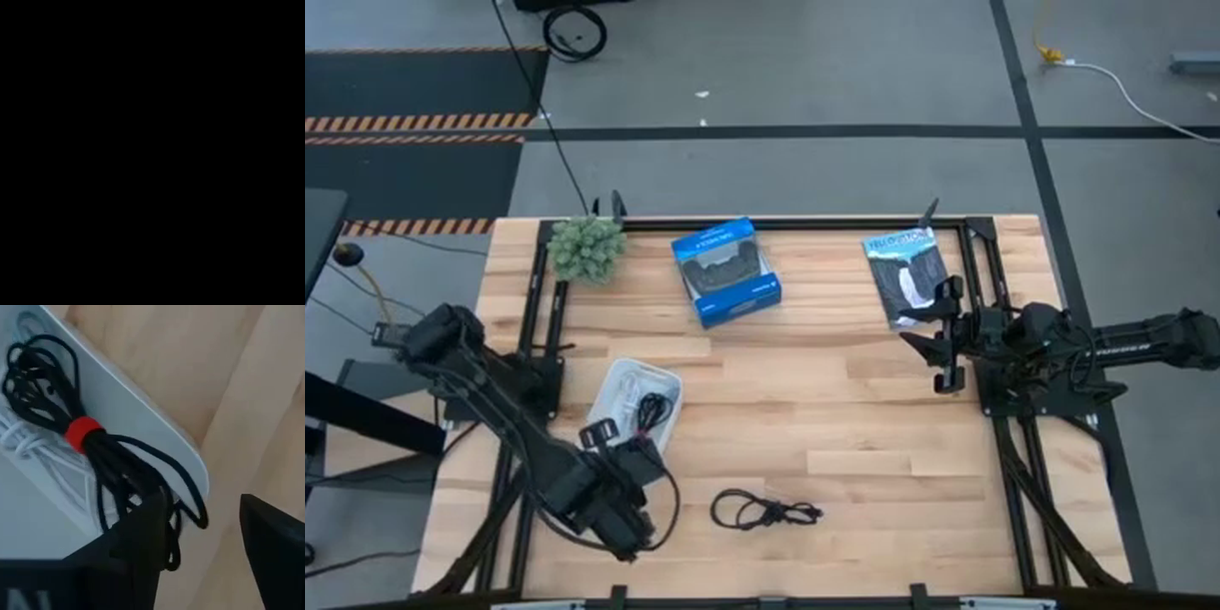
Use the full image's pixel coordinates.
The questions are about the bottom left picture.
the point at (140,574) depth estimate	2.6 in
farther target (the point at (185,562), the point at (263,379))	The point at (185,562)
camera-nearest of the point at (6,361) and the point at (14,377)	The point at (14,377)
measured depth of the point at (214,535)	9.0 in
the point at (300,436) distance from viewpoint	8.0 in
